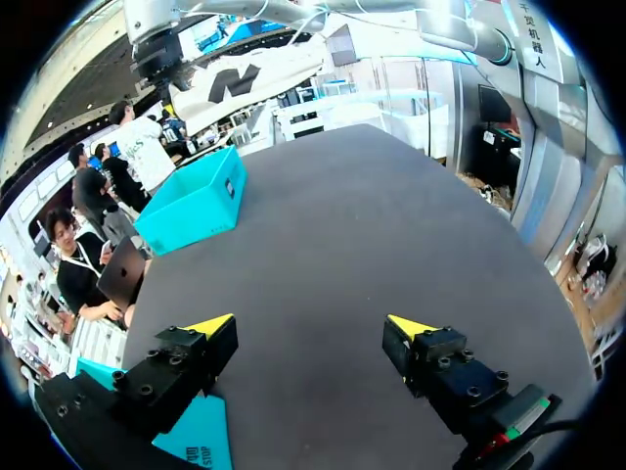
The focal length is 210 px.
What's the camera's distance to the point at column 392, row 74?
113.9 inches or so.
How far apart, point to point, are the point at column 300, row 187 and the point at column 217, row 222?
Looks like 10.1 inches.
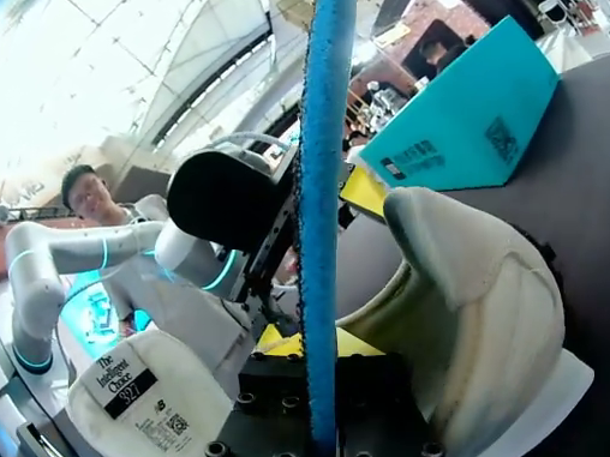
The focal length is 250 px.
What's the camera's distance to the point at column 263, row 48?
201.5 inches or so.
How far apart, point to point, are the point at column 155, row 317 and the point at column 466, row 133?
Looks like 39.5 inches.
